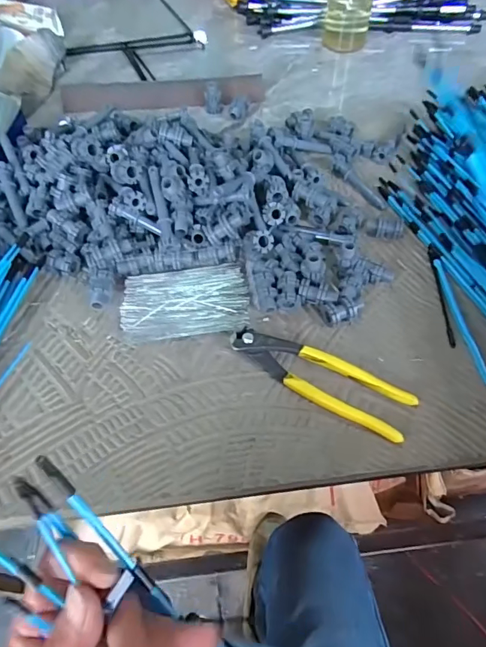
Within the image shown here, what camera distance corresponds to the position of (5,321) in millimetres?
437

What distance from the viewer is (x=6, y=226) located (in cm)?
48.6

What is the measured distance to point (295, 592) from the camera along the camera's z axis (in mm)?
494

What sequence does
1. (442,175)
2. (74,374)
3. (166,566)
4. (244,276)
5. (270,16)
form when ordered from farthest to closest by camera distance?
(166,566)
(270,16)
(442,175)
(244,276)
(74,374)

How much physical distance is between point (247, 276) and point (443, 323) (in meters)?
0.19

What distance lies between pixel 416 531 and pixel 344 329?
68.9 cm

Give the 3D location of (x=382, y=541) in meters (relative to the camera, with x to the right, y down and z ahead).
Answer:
(0.288, 0.451, 0.954)

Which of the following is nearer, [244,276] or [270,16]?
[244,276]

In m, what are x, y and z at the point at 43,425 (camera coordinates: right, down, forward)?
(-0.169, 0.087, 0.393)

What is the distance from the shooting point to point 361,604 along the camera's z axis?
19.09 inches

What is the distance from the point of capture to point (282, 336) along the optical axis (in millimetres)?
439

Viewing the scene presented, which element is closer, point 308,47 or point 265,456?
point 265,456

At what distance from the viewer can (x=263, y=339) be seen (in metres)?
0.42

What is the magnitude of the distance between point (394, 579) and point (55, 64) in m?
1.12

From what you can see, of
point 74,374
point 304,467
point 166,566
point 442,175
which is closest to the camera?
point 304,467

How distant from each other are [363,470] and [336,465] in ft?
0.07

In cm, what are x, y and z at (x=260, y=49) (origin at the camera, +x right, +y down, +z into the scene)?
(2.8, -44.1, 74.9)

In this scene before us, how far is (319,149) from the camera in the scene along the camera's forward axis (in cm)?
59.2

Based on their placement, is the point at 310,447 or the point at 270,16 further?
the point at 270,16

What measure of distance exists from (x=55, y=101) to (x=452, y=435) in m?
0.68

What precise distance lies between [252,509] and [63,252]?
642 mm

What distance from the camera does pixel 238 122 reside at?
25.06 inches

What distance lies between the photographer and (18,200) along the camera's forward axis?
19.87 inches
